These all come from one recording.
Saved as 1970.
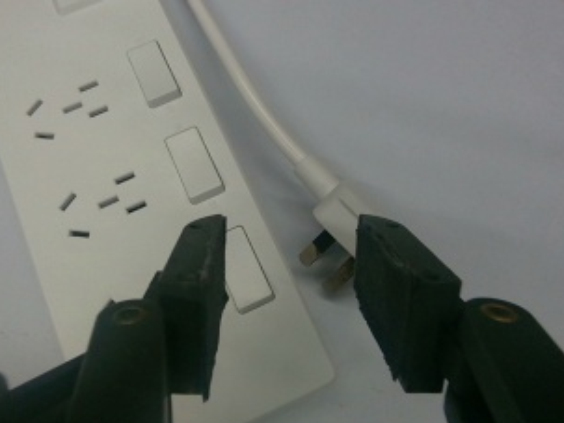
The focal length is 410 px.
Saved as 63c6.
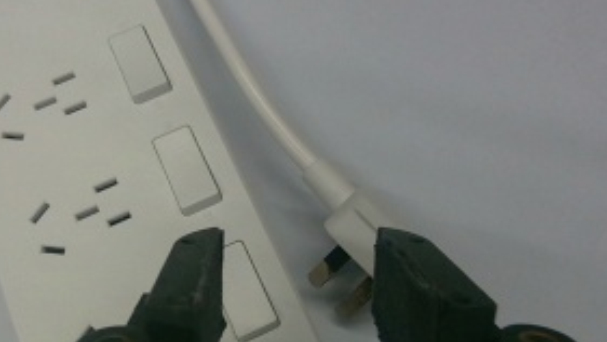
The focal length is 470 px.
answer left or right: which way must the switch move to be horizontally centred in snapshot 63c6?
right
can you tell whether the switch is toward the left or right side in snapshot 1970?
left
